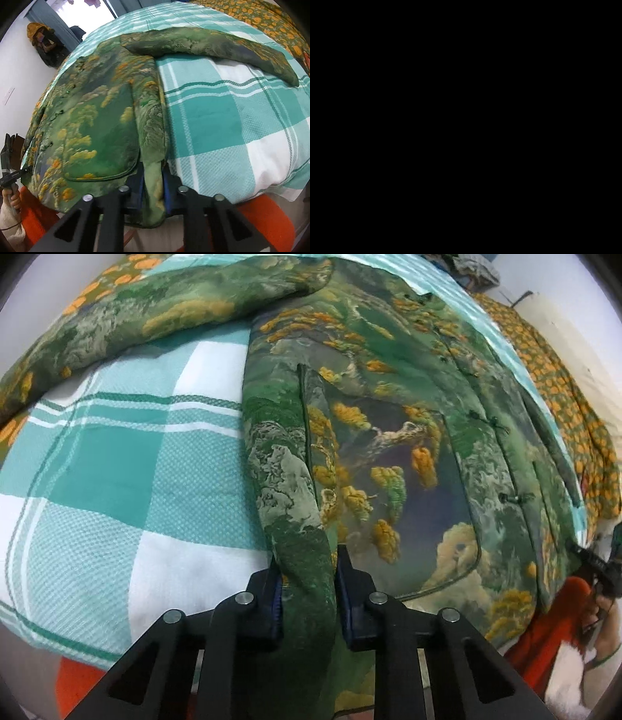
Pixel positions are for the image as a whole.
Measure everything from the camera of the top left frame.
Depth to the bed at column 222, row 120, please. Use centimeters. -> 12.7 centimeters from the camera.
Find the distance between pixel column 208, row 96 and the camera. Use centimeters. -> Somewhere near 14.4 centimeters.
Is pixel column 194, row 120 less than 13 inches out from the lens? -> Yes
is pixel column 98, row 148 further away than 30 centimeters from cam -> No
